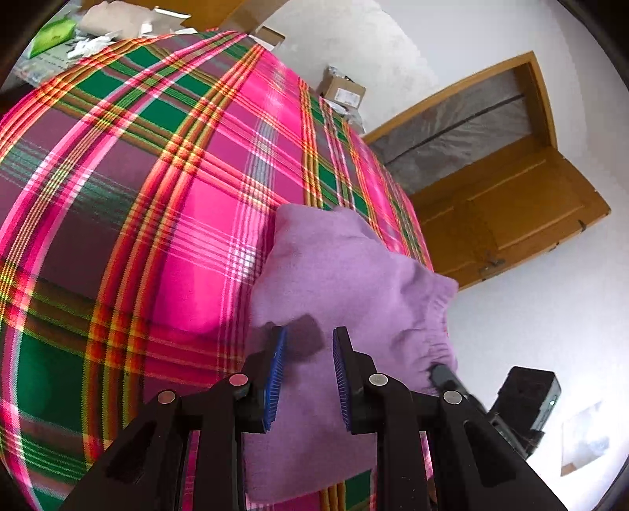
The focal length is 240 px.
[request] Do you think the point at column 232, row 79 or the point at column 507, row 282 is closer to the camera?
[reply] point at column 232, row 79
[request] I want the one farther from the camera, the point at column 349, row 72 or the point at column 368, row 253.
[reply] point at column 349, row 72
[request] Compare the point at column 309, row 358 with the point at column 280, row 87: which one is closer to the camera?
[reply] point at column 309, row 358
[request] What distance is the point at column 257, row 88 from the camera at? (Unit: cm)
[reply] 27.2
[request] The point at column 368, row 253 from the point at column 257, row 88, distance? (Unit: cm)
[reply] 29.1
